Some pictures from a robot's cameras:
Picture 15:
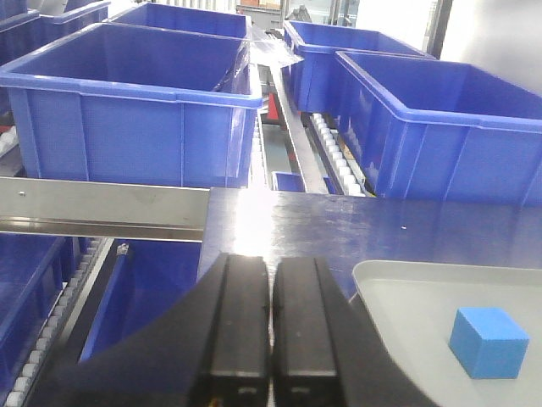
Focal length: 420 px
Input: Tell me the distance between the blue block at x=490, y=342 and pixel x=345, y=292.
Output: Approx. 0.133 metres.
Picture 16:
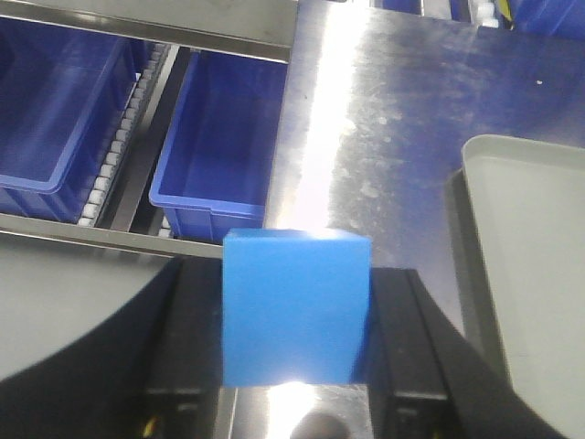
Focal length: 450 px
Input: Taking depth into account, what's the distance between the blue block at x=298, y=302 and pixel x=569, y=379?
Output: Approx. 0.239 metres.
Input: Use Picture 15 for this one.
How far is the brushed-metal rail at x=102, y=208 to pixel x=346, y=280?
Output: Approx. 0.405 metres.
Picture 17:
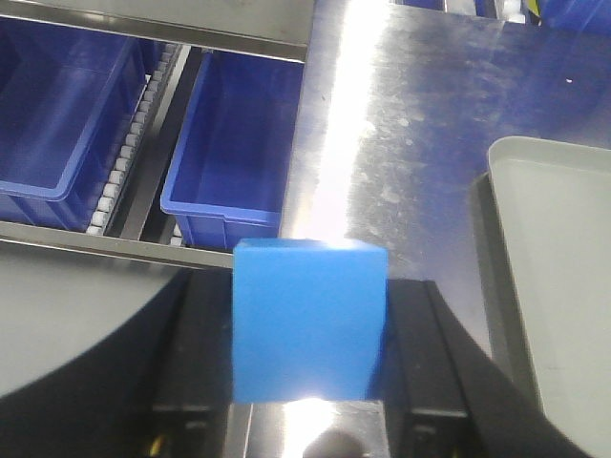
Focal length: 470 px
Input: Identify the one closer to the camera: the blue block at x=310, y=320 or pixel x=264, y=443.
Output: The blue block at x=310, y=320.
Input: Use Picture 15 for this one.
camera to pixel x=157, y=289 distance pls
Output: Approx. 1.299 metres.
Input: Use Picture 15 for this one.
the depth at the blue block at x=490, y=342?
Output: Approx. 0.295 metres.
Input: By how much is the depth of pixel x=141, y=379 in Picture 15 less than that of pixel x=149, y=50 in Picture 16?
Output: 1.268 metres.
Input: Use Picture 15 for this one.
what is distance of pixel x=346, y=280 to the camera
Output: Approx. 0.422 metres.
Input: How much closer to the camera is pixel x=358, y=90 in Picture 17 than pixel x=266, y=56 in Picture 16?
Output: 0.209 metres.
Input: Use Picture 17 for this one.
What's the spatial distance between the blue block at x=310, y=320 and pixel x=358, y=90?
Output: Approx. 0.351 metres.
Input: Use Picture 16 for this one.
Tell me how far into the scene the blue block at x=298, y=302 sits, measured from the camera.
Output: Approx. 0.100 metres.
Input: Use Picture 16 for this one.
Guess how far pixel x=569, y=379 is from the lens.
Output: Approx. 0.259 metres.
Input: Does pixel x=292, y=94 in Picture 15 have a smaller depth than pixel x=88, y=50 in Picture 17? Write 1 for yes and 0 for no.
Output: 1
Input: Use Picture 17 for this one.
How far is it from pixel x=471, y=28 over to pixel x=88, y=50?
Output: Approx. 1.074 metres.
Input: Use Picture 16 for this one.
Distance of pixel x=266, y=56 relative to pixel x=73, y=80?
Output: Approx. 0.862 metres.
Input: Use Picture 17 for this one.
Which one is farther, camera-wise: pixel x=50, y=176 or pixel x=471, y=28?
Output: Pixel x=50, y=176.
